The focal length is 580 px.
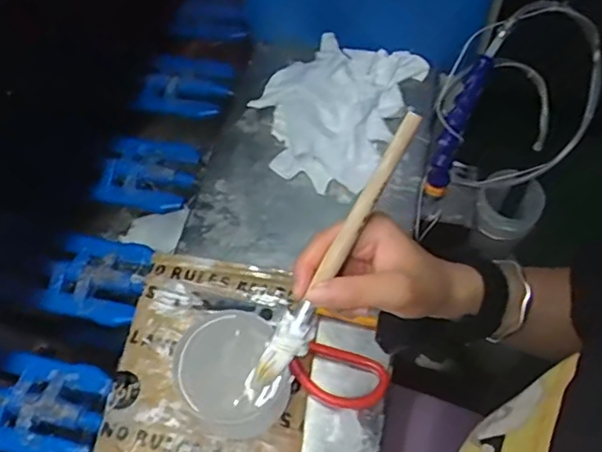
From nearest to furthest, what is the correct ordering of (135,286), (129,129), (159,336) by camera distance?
(159,336) → (135,286) → (129,129)

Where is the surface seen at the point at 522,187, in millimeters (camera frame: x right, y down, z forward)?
(263, -45, 684)

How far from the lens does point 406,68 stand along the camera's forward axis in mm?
751

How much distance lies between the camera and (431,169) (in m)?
0.63

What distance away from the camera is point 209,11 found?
0.86 meters

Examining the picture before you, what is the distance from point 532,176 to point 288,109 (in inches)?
11.73

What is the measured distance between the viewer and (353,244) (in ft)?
1.17

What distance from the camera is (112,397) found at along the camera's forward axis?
0.52 meters

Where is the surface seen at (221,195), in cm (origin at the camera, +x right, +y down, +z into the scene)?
(-9.0, -3.4, 64.8)

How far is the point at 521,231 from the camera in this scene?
69.8 centimetres

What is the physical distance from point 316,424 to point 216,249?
20.5 centimetres

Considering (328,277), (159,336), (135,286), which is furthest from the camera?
(135,286)

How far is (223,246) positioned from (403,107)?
0.28 m

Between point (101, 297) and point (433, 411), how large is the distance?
39.3 cm

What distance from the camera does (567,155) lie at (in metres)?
0.66

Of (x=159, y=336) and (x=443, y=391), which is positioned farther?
(x=443, y=391)

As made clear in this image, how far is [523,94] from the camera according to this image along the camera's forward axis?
72.9 cm

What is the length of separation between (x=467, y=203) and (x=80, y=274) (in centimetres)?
45.6

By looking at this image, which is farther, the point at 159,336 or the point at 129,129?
the point at 129,129

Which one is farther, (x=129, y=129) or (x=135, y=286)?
(x=129, y=129)

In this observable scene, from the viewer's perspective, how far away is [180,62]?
814 mm

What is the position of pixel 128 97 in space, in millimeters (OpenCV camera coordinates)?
(-315, -234, 1055)

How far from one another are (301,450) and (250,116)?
38.8 centimetres
